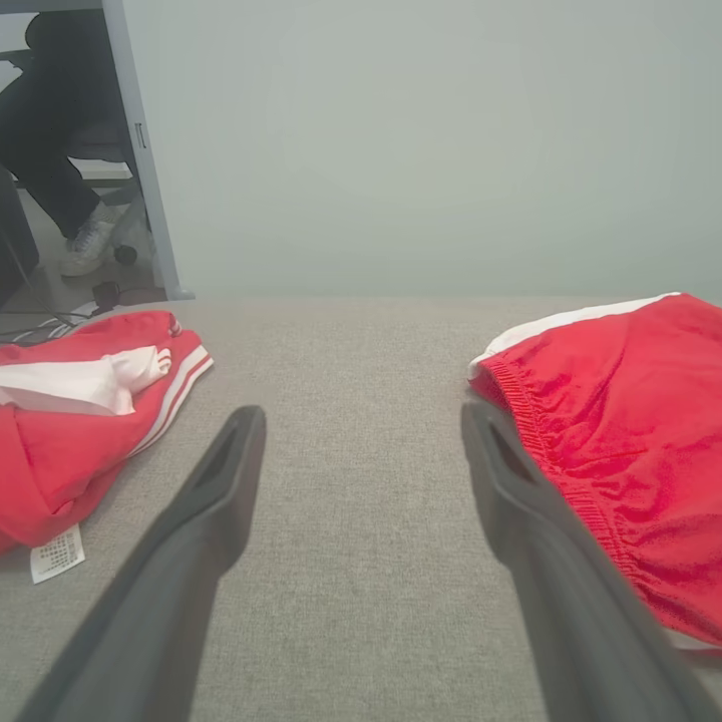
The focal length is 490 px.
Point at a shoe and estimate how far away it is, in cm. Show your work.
Pixel: (88, 244)
Endpoints: (74, 276), (107, 207)
Span in the image = √((107 - 74)² + (276 - 207)²) = 76 px
Actual span ≈ 28.2 cm
Depth = focal length · actual span / span in the image = 490 · 28.2 / 76 = 181.8 cm
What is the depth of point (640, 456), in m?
0.28
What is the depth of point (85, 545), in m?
0.27
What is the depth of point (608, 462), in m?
0.28
